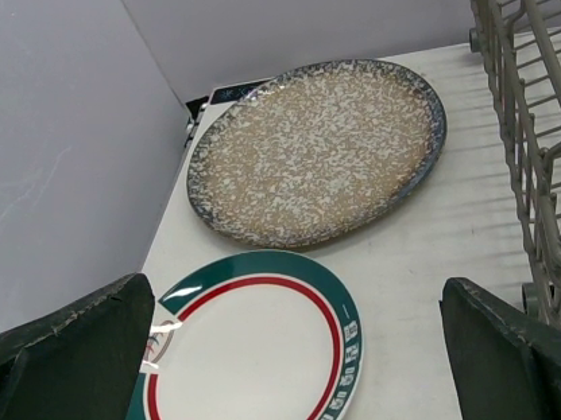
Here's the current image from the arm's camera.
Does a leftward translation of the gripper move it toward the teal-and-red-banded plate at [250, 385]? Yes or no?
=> Yes
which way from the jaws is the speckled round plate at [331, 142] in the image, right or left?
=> Right
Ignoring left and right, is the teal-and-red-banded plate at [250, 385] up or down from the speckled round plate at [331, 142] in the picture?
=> Down
